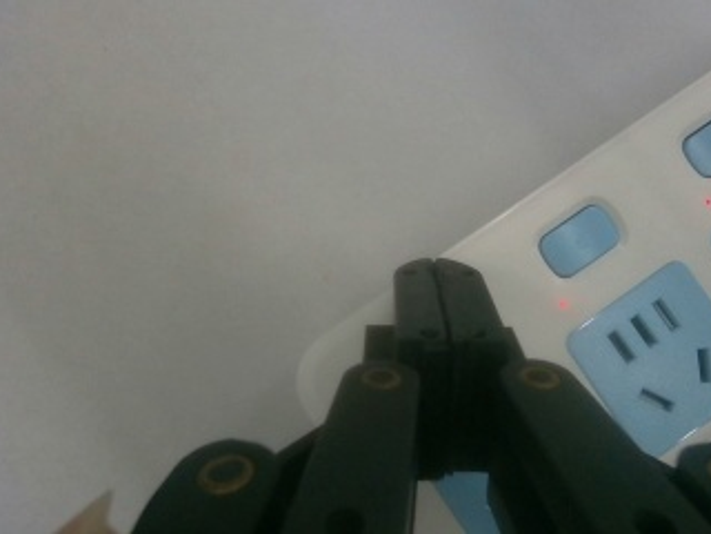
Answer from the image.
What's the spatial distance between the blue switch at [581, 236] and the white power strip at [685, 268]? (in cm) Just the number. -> 2.5
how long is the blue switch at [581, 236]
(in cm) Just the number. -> 1.8
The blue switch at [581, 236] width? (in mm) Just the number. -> 11
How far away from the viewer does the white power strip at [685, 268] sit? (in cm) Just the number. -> 11.1
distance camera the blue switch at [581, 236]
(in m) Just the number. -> 0.112
